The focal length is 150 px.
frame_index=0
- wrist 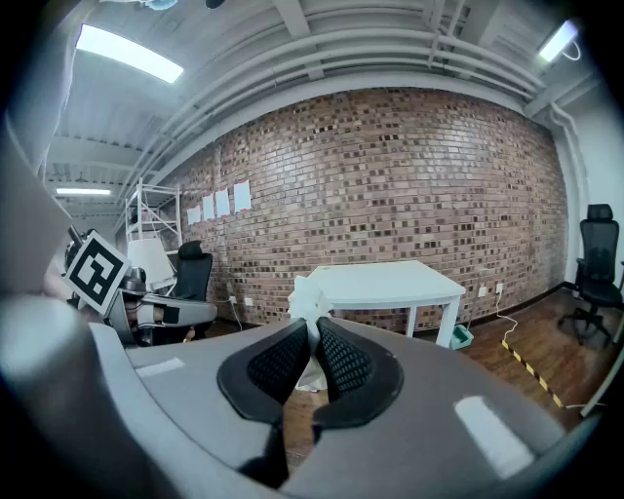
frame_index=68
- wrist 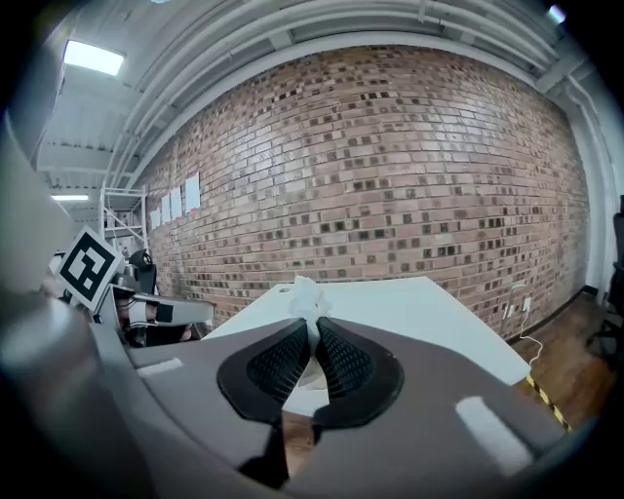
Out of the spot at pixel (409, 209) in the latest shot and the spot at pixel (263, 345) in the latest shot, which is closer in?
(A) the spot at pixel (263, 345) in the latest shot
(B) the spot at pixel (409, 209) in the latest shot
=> A
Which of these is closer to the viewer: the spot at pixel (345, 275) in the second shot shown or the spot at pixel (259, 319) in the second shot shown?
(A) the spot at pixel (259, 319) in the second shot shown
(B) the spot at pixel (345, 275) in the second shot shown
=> A
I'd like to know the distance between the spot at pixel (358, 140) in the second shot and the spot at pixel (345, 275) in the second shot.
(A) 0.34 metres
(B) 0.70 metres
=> B
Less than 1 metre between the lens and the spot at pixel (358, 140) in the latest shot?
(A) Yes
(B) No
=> A
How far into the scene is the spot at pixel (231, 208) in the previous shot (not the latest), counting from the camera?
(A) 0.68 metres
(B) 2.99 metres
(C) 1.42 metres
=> C
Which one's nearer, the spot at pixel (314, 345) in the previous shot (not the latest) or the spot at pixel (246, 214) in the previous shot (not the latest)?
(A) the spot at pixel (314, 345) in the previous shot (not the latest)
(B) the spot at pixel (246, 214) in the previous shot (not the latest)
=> A
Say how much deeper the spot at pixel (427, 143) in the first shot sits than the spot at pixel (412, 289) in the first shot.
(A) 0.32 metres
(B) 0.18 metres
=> A
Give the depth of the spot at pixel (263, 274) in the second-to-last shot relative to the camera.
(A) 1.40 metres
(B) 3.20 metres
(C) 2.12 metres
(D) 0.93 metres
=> A
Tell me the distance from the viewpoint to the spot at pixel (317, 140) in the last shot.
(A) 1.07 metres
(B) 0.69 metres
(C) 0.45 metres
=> B
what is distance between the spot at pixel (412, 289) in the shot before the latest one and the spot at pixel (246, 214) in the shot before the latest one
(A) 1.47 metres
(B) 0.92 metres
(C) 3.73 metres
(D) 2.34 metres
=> A
